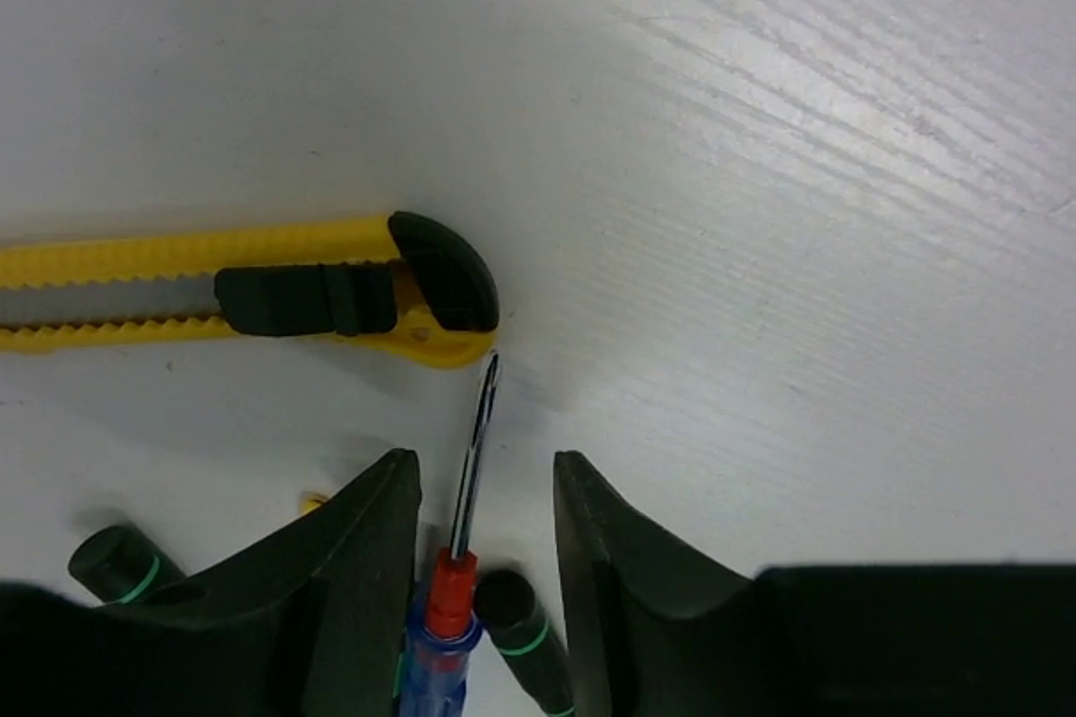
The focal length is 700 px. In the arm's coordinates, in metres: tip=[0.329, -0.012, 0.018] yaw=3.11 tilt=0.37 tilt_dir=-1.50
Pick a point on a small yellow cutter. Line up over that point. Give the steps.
Small yellow cutter: pixel (397, 285)
Spot straight below the gripper: (488, 433)
Offset right in the image ≈ -0.016 m
Offset up in the image ≈ 0.039 m
Image right, in the arm's axes = (cos(yaw), sin(yaw)) = (cos(3.11), sin(3.11)) = (-1.000, 0.032)
Image up, in the arm's axes = (-sin(yaw), cos(yaw)) = (-0.032, -1.000)
Move = offset right × image right + offset up × image up = -0.016 × (-1.000, 0.032) + 0.039 × (-0.032, -1.000) = (0.015, -0.040) m
Target = tip + move = (0.329, -0.012) + (0.015, -0.040) = (0.344, -0.052) m
Distance to move = √(0.015² + (-0.040)²) = 0.043 m
Already lined up (within 0.02 m)? 0.043 ≥ 0.02, so no
